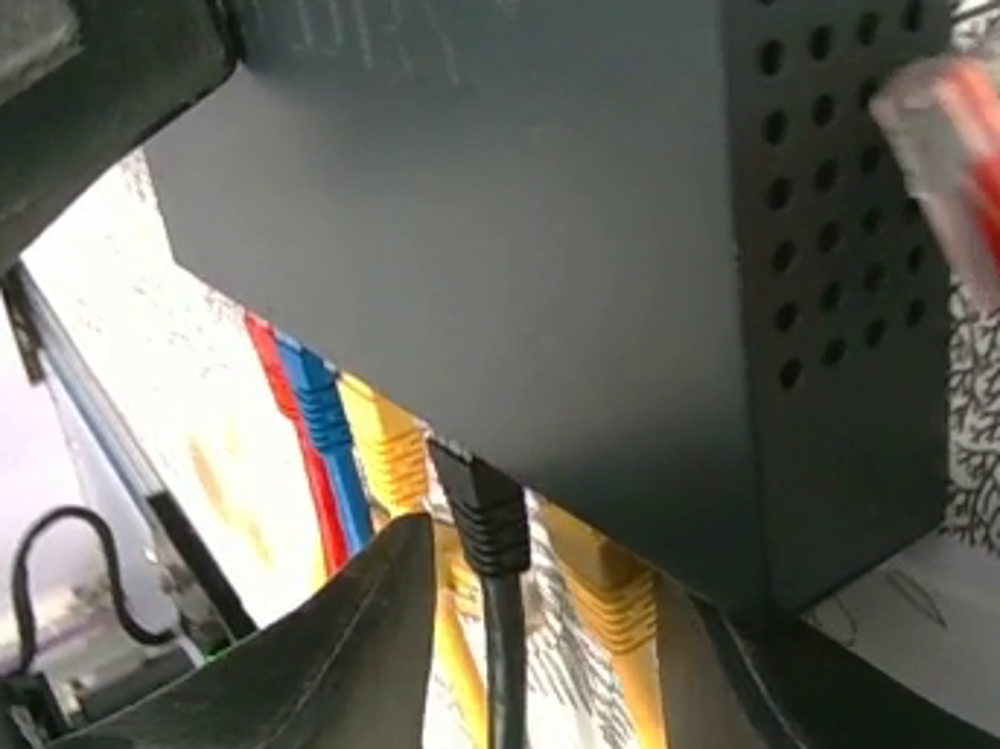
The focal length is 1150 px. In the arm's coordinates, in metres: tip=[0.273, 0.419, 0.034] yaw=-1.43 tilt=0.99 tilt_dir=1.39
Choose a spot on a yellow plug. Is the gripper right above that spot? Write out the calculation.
Yellow plug: pixel (389, 438)
Going straight down, the gripper lands at: (557, 533)
Gap right in the image ≈ -0.046 m
Gap up in the image ≈ -0.013 m (measured parallel to the ground, though from here the point appears above the landing spot)
Image right, in the arm's axes = (cos(yaw), sin(yaw)) = (cos(-1.43), sin(-1.43)) = (0.140, -0.990)
Image up, in the arm's axes = (-sin(yaw), cos(yaw)) = (0.990, 0.140)
Move = gap right * image right + gap up * image up = -0.046 * (0.140, -0.990) + (-0.013) * (0.990, 0.140) = (-0.019, 0.044) m
Goal = tip + move = (0.273, 0.419) + (-0.019, 0.044) = (0.254, 0.463) m
Length of the move = sqrt((-0.019)^2 + 0.044^2) = 0.048 m
Lined up (within 0.02 m)? 0.048 >= 0.02, so no
